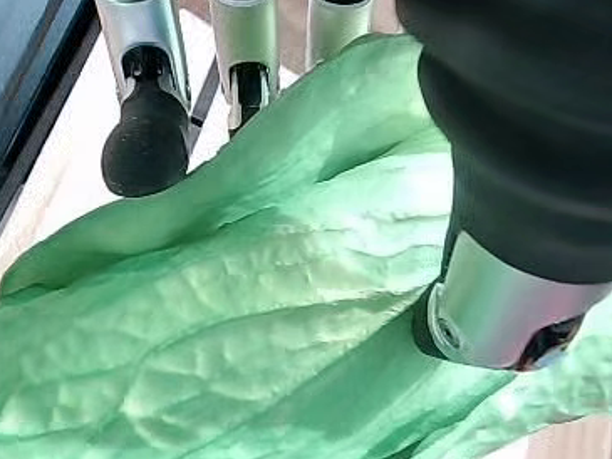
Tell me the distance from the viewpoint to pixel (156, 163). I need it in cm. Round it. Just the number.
12

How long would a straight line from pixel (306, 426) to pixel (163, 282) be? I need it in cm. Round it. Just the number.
4

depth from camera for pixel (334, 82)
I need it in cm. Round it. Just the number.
12

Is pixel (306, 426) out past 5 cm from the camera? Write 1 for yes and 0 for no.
1

